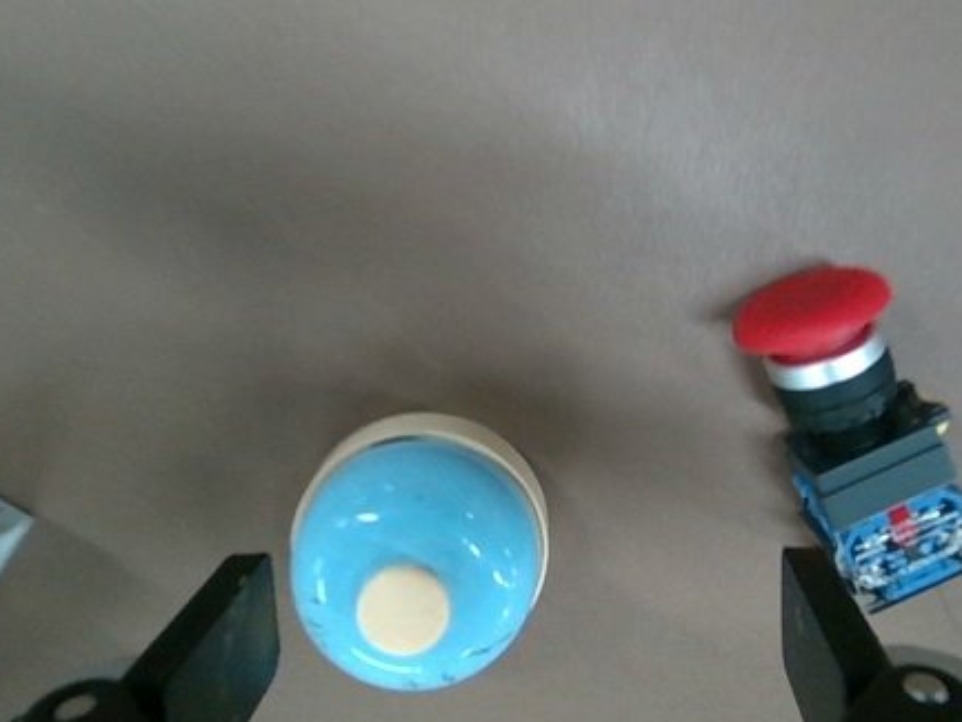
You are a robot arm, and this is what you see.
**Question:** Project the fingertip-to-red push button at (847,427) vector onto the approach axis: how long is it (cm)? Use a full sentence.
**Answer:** For the fingertips to be even with the red push button at (847,427), the arm must advance 3.5 cm.

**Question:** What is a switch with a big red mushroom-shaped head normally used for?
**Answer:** Stopping a machine in an emergency

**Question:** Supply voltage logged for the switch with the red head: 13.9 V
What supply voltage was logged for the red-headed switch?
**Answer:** The logged supply voltage is 13.9 V.

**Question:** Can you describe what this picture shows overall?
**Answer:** A shiny blue domed object with a cream rim and a cream circle on it sits on a plain brownish-grey surface, between two black gripper fingers. To the right lies a push-button switch with a red mushroom-shaped head and a dark and blue body. A small part of a pale object shows at the left edge.

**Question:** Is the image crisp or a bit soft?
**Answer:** The image is a bit soft and grainy.

